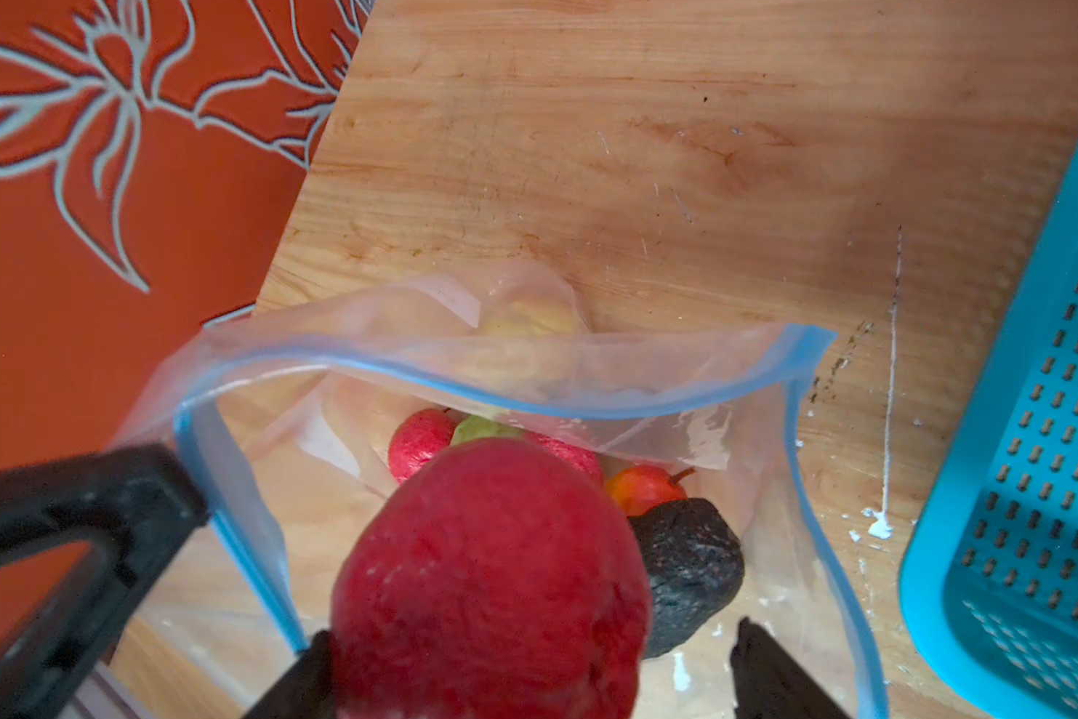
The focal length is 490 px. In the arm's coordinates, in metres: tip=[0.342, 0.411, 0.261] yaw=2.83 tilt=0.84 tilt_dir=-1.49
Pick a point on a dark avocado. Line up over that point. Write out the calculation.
Dark avocado: at (689, 562)
Going straight down, the gripper lands at: (537, 651)
Gap right in the image ≈ 0.017 m
Gap up in the image ≈ 0.010 m
Image right, in the arm's axes = (cos(yaw), sin(yaw)) = (cos(2.83), sin(2.83)) = (-0.952, 0.307)
Image up, in the arm's axes = (-sin(yaw), cos(yaw)) = (-0.307, -0.952)
Move = gap right × image right + gap up × image up = 0.017 × (-0.952, 0.307) + 0.010 × (-0.307, -0.952) = (-0.019, -0.004) m
Target = tip + move = (0.342, 0.411) + (-0.019, -0.004) = (0.323, 0.407) m
Length of the move = √((-0.019)² + (-0.004)²) = 0.019 m
Already lined up (within 0.02 m)? 0.019 < 0.02, so yes
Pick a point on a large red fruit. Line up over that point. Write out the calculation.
Large red fruit: at (489, 624)
Going straight down, the gripper lands at: (537, 651)
Gap right in the image ≈ 0.000 m
Gap up in the image ≈ 0.007 m
Image right, in the arm's axes = (cos(yaw), sin(yaw)) = (cos(2.83), sin(2.83)) = (-0.952, 0.307)
Image up, in the arm's axes = (-sin(yaw), cos(yaw)) = (-0.307, -0.952)
Move = gap right × image right + gap up × image up = 0.000 × (-0.952, 0.307) + 0.007 × (-0.307, -0.952) = (-0.002, -0.007) m
Target = tip + move = (0.342, 0.411) + (-0.002, -0.007) = (0.340, 0.404) m
Length of the move = √((-0.002)² + (-0.007)²) = 0.007 m
Already lined up (within 0.02 m)? 0.007 < 0.02, so yes
